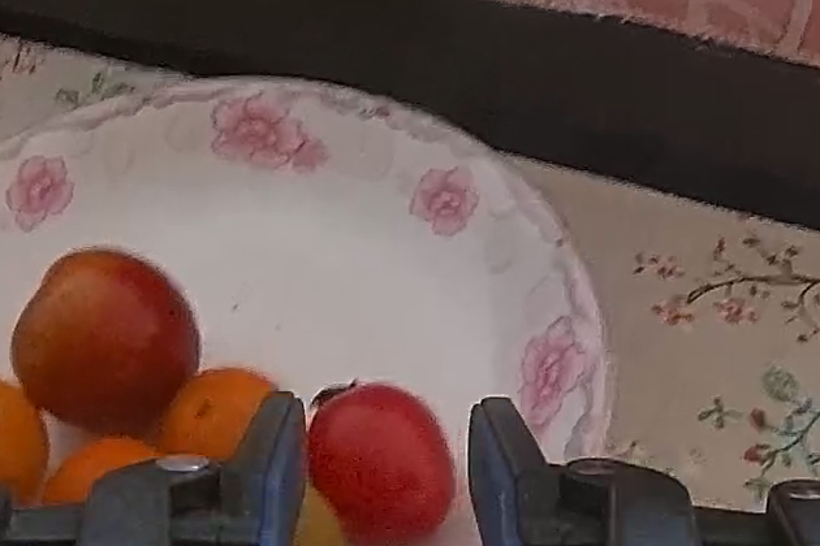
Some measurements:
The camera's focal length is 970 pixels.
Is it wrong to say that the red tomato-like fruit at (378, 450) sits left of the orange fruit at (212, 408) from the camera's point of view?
Yes

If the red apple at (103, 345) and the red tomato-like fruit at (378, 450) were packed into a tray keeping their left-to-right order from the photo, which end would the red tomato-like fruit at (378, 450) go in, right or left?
Right

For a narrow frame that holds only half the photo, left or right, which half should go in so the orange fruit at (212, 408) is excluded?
Right

